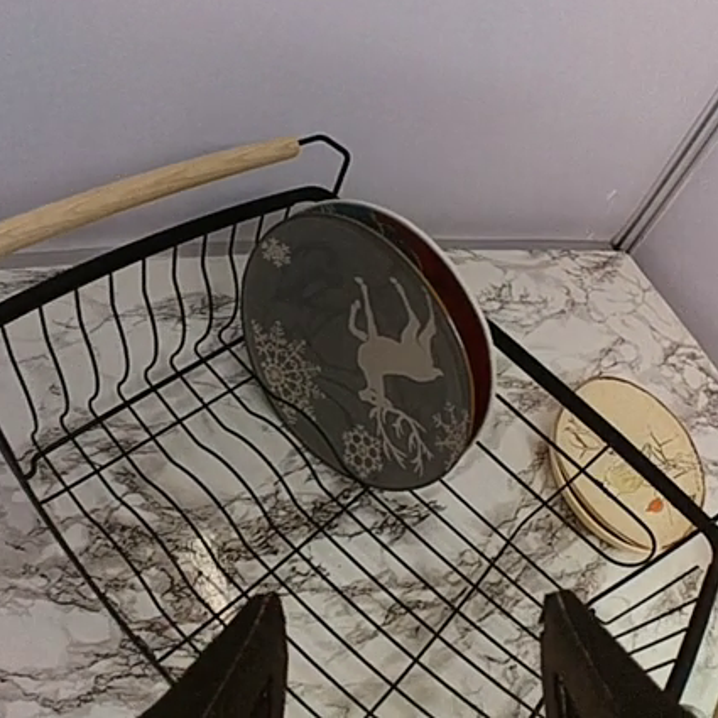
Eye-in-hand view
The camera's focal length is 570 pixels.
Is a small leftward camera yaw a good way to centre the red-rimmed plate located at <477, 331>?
no
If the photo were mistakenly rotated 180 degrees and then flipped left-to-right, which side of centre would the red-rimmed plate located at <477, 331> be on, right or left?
right
